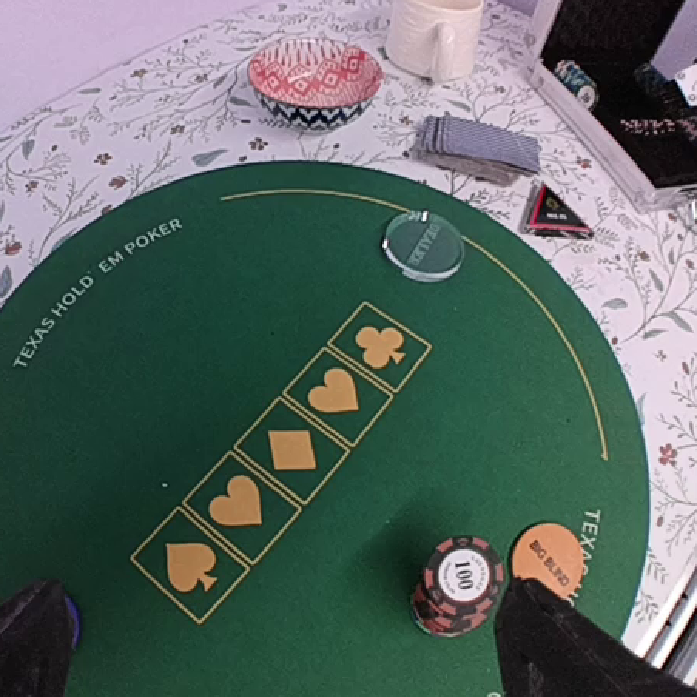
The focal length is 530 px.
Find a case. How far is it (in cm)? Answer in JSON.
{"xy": [603, 28], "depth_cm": 44.3}
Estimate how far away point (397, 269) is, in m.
0.367
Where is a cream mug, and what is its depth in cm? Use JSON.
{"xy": [432, 40], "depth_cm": 44.4}
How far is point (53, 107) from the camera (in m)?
0.485
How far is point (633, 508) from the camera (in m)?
0.279
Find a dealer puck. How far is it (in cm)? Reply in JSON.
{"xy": [421, 244], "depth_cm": 36.9}
